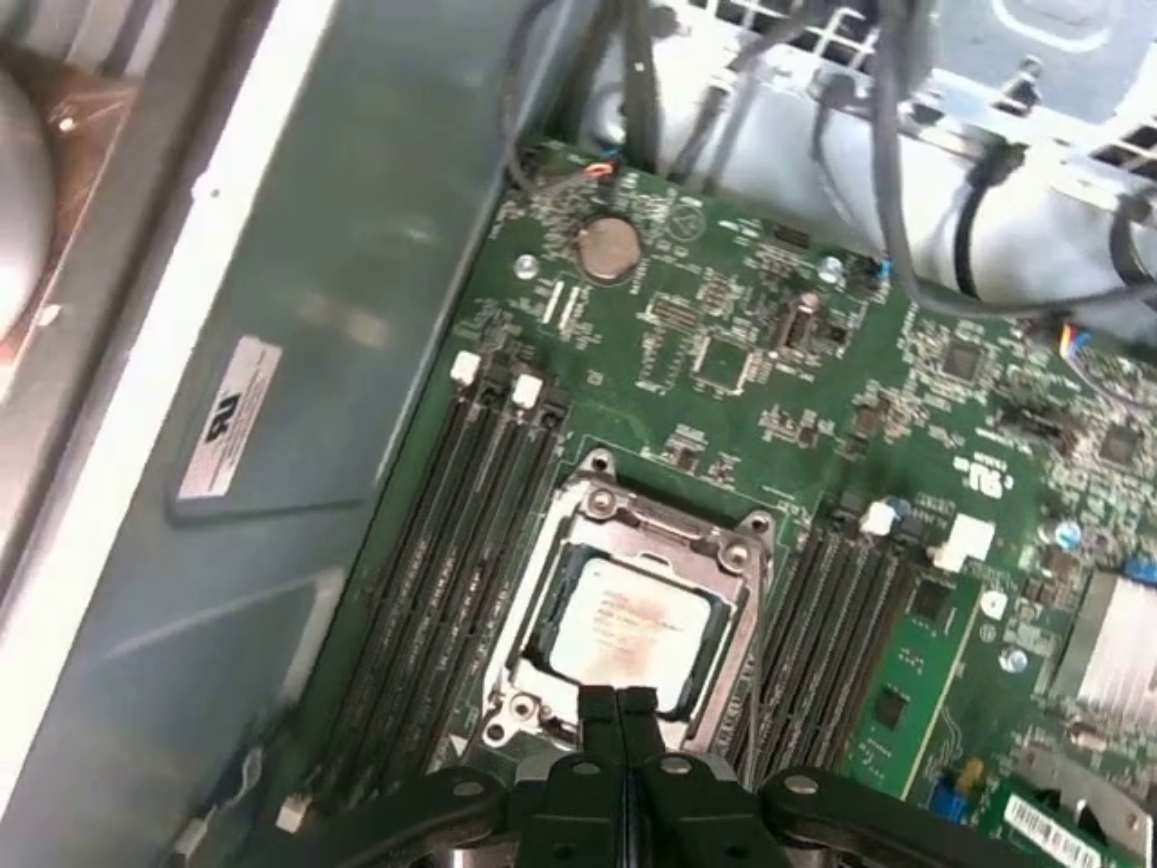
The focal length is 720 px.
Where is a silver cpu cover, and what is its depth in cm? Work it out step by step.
Position in the image: (664, 536)
Edge pixels: (517, 587), (742, 674)
Size in the image = √((742 − 517)² + (674 − 587)²) = 241 px
Actual size ≈ 7.8 cm
Distance = focal length × actual size / size in the image = 720 × 7.8 / 241 = 23.3 cm
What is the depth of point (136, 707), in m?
0.134
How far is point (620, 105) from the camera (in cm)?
25.4
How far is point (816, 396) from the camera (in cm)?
23.6
